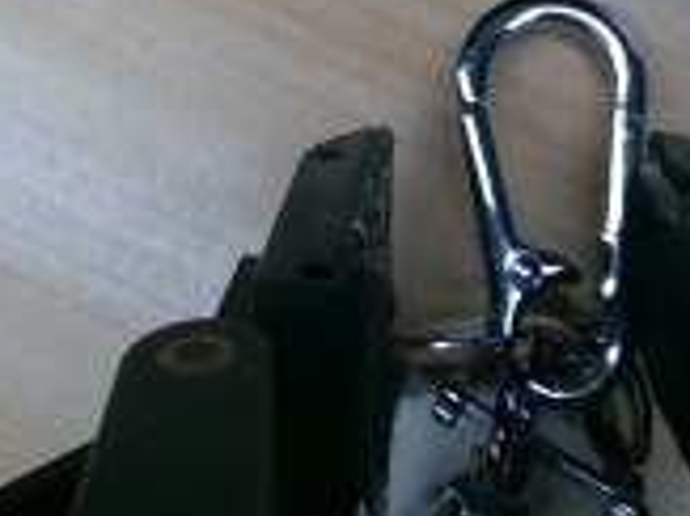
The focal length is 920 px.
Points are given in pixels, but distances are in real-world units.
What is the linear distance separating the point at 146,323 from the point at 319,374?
5.1cm

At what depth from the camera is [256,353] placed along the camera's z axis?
7.0 centimetres

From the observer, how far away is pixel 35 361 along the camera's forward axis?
12.3 centimetres

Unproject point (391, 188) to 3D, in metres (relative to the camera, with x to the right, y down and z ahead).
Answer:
(0.006, -0.008, 0.111)

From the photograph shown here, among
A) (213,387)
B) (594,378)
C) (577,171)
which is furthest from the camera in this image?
(577,171)

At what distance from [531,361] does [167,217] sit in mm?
50

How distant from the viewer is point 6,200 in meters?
0.119

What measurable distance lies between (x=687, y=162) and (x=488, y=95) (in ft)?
0.102

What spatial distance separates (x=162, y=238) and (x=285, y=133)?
0.020 metres

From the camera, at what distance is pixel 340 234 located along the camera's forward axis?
7.7 cm

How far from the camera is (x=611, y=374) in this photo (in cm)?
8.9

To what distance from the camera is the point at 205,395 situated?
0.216 ft

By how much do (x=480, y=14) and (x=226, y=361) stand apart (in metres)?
0.057

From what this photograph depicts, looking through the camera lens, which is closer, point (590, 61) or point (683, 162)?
point (683, 162)

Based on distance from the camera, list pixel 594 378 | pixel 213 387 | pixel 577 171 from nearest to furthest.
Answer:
pixel 213 387 < pixel 594 378 < pixel 577 171

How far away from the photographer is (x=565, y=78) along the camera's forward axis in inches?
4.20

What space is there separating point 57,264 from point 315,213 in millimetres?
52

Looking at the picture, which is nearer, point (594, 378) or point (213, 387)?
point (213, 387)

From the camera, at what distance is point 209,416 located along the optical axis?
0.064 m

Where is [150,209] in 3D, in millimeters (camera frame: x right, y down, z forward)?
(-24, -6, 117)

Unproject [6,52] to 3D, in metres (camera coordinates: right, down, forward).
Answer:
(-0.041, -0.025, 0.115)

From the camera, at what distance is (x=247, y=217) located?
0.378ft

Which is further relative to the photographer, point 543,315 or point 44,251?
point 44,251
